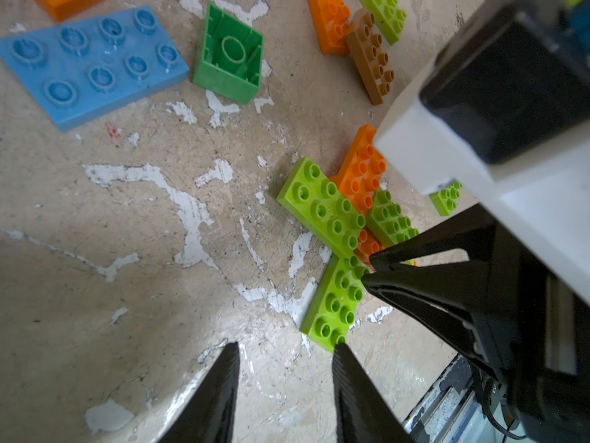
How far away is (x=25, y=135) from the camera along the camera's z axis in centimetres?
9.6

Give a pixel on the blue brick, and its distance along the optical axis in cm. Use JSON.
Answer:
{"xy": [91, 65], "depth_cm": 10.1}

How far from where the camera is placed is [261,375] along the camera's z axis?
0.147 metres

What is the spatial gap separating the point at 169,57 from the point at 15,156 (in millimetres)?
75

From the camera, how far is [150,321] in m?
0.116

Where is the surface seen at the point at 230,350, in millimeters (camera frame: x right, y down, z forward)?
(-23, 43, 88)

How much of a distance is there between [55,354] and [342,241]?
14.8 centimetres

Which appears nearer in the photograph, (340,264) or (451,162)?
(451,162)

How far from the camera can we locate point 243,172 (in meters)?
0.149

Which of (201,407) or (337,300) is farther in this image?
(337,300)

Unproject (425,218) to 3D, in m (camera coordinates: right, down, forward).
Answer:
(0.138, -0.003, 0.267)

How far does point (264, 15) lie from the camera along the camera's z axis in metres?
0.167

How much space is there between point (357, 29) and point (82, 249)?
21.9 centimetres

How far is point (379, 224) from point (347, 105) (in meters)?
0.099

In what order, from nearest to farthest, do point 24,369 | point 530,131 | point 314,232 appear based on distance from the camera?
point 530,131 → point 24,369 → point 314,232

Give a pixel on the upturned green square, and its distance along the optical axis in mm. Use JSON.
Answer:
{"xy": [228, 57], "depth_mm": 126}

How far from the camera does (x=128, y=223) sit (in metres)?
0.113

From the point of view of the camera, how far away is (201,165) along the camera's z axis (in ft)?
0.442

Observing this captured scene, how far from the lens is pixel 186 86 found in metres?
0.134
